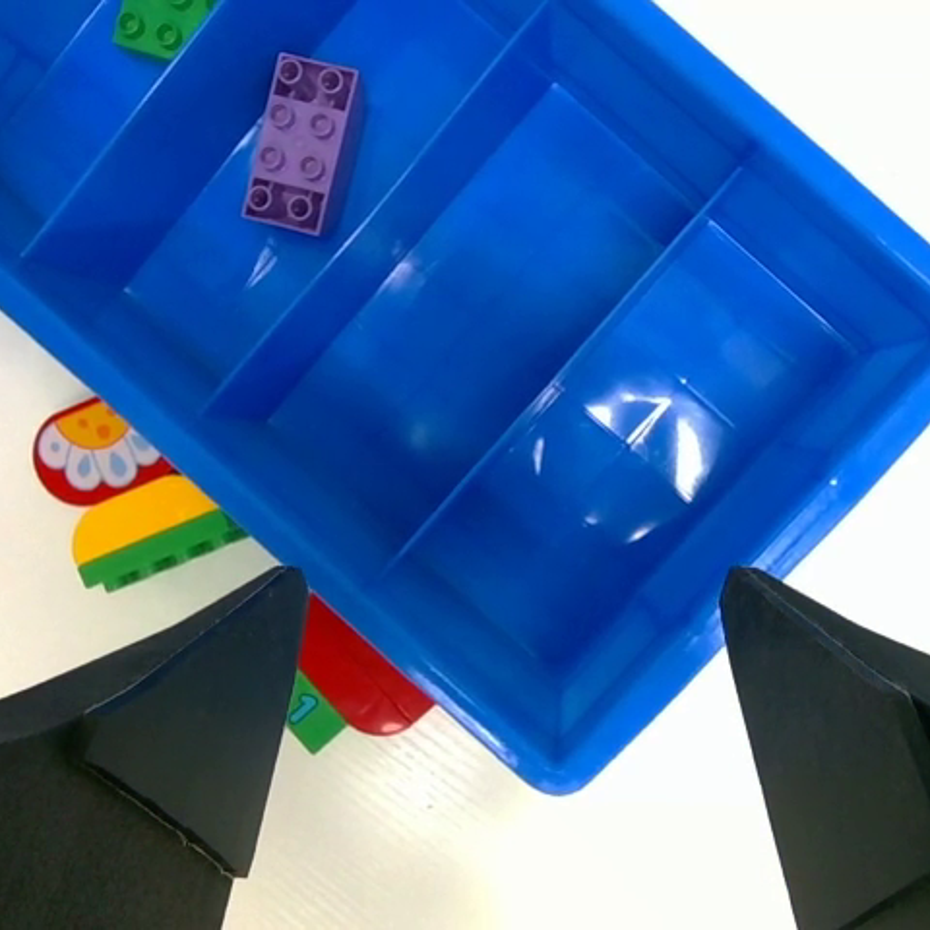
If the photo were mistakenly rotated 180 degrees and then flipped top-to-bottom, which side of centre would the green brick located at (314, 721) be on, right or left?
Right.
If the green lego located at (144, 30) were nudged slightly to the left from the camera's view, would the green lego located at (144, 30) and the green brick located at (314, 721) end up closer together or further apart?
Further apart.
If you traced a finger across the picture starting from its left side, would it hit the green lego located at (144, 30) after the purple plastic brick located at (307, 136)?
No.
